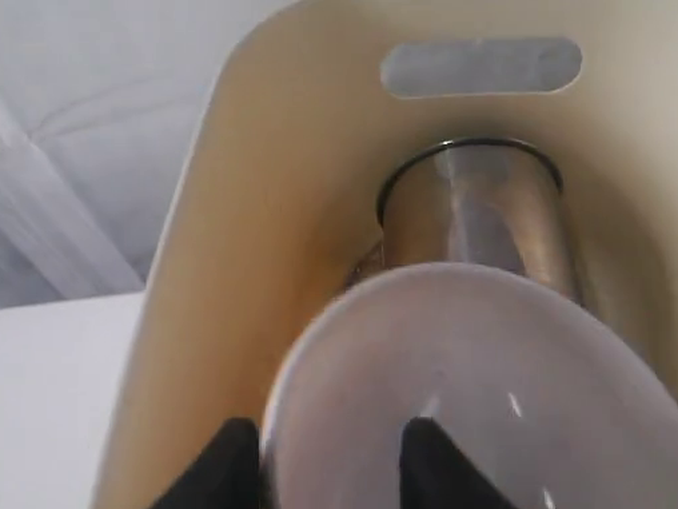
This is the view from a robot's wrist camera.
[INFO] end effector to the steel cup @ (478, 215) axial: 16.0 cm
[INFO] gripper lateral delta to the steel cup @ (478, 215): 6.2 cm to the right
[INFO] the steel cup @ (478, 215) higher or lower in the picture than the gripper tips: higher
